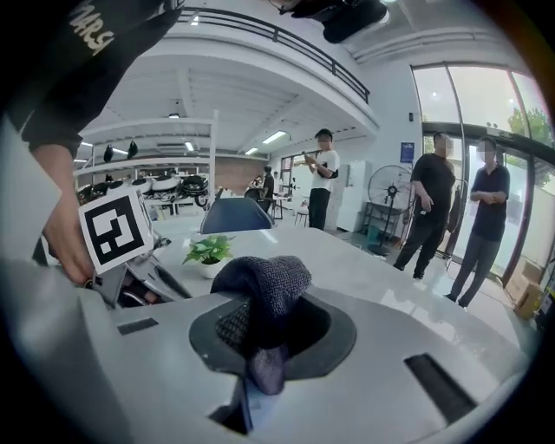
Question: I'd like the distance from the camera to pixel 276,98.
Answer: Its depth is about 76.8 inches.

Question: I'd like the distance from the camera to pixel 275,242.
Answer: Its depth is about 18.1 inches.

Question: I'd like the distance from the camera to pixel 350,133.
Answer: Its depth is about 109.9 inches.

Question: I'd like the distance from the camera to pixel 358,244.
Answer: Its depth is about 79.4 inches.

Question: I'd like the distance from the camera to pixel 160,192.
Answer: Its depth is about 41.9 inches.

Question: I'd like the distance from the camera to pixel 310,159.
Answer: Its depth is about 61.3 inches.

